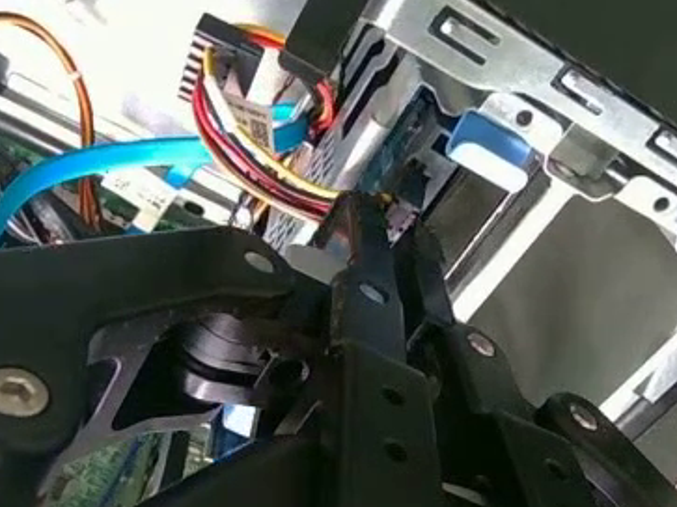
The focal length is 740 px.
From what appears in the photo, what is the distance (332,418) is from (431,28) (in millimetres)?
72

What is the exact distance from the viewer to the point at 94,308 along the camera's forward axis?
85mm

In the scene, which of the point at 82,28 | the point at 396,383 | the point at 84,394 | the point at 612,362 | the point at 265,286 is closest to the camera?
the point at 84,394

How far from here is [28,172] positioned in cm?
18.8

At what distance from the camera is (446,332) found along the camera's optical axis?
0.427 ft

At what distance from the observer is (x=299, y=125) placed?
0.704 feet

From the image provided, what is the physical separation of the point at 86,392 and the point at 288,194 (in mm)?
90

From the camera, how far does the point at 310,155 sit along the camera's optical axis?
21.8 centimetres

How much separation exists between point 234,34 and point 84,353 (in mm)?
104

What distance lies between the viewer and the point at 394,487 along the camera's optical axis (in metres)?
0.075

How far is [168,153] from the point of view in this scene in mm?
204

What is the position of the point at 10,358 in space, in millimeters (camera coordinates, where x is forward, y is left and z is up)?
(72, 33, -10)

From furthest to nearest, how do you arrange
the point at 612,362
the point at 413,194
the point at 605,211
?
the point at 605,211
the point at 612,362
the point at 413,194

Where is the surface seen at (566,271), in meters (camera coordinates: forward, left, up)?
(0.254, -0.078, -0.006)

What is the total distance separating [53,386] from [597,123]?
0.104 m

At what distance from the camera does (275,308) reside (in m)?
0.116

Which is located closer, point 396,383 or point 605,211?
point 396,383

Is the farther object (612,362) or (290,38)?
(612,362)

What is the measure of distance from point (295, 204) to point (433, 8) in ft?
0.172

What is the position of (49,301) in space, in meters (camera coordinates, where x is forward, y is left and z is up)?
(0.082, 0.032, -0.005)

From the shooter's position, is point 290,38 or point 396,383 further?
point 290,38

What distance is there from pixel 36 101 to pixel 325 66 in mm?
212

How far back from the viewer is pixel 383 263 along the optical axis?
0.449 ft
